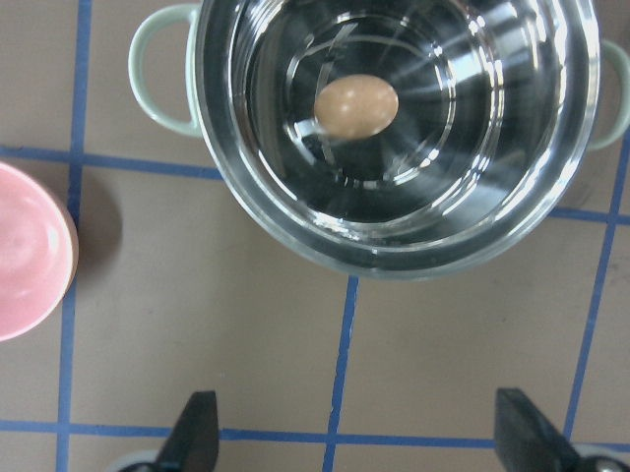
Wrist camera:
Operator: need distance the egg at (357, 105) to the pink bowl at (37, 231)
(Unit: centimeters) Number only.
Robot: 25.6
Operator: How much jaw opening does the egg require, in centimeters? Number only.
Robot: 5.8
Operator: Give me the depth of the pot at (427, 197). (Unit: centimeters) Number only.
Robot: 34.0
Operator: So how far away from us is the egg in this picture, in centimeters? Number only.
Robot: 30.5
